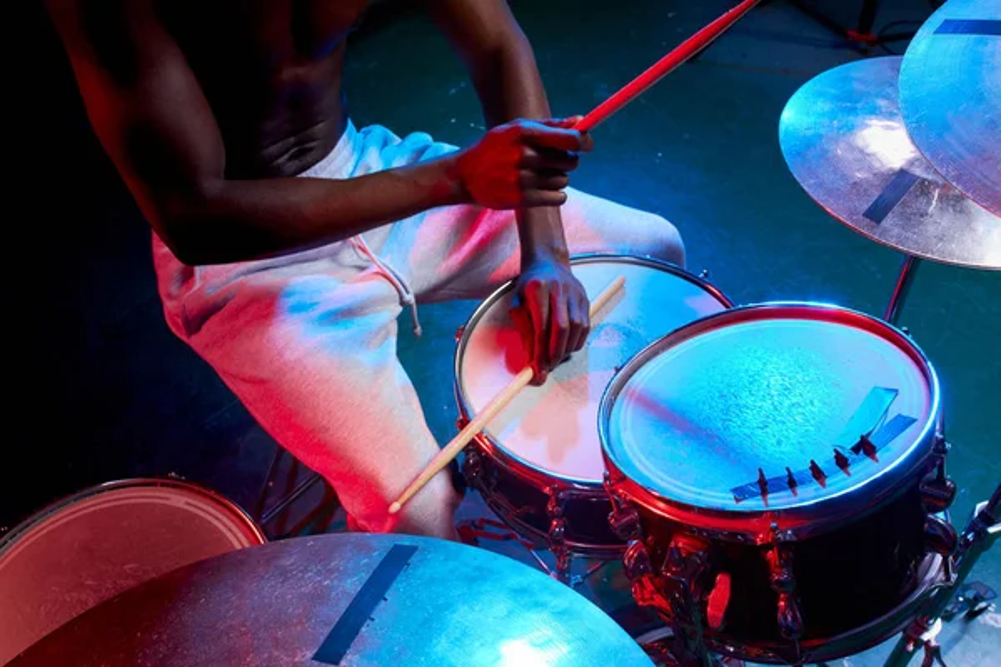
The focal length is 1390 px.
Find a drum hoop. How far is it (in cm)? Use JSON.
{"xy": [771, 516], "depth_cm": 116.8}
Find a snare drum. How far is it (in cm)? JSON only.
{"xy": [563, 409], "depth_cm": 145.6}
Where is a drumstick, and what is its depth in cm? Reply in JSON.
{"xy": [489, 412], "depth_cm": 141.6}
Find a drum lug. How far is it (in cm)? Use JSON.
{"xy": [784, 589], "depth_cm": 118.4}
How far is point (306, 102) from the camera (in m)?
1.539
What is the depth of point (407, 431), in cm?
149.0
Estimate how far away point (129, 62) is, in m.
1.334
